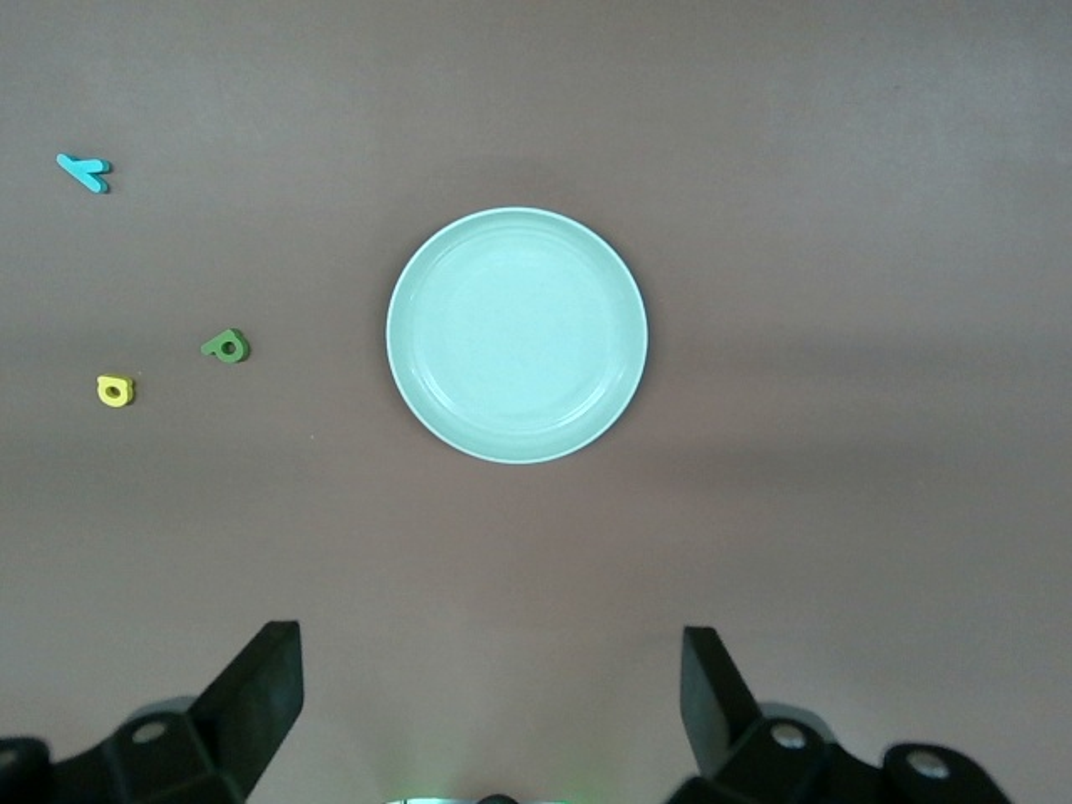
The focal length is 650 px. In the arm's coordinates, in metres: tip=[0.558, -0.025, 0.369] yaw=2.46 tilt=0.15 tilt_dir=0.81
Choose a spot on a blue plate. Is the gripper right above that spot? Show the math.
Blue plate: at (520, 325)
Spot straight below the gripper: (527, 357)
Offset right in the picture ≈ -0.005 m
Offset up in the picture ≈ 0.025 m
Picture right, in the arm's axes = (cos(yaw), sin(yaw)) = (cos(2.46), sin(2.46)) = (-0.777, 0.630)
Picture up, in the arm's axes = (-sin(yaw), cos(yaw)) = (-0.630, -0.777)
Move = offset right * picture right + offset up * picture up = -0.005 * (-0.777, 0.630) + 0.025 * (-0.630, -0.777) = (-0.012, -0.023) m
New position = tip + move = (0.558, -0.025) + (-0.012, -0.023) = (0.546, -0.048) m
Length of the move = sqrt((-0.012)^2 + (-0.023)^2) = 0.026 m
Lined up (within 0.02 m)? 0.026 >= 0.02, so no
